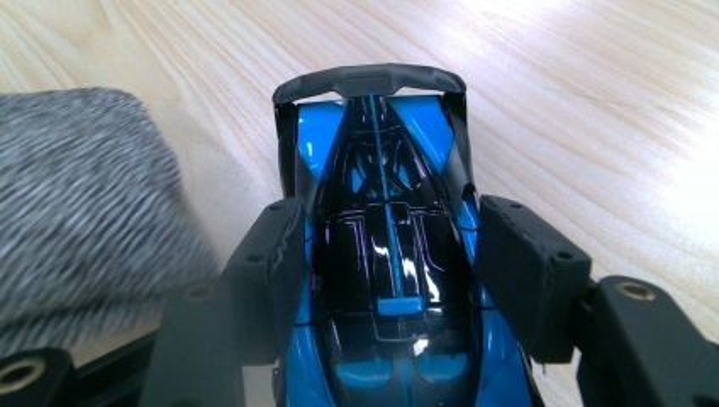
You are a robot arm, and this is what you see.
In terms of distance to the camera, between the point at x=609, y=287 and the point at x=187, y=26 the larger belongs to the point at x=187, y=26.
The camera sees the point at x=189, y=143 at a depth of 161mm.
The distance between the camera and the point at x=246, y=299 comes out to 66mm.
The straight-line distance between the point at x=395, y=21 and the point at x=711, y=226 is 170mm.
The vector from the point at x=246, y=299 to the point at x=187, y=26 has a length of 193mm.
